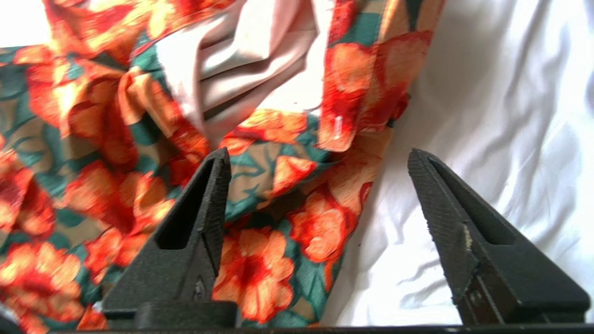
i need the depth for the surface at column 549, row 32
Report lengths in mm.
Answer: 269 mm
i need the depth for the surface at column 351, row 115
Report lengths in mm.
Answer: 215 mm
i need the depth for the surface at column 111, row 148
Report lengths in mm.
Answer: 271 mm
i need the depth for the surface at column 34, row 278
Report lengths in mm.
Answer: 324 mm
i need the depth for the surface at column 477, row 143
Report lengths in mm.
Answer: 281 mm
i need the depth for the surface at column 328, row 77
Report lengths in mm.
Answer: 203 mm
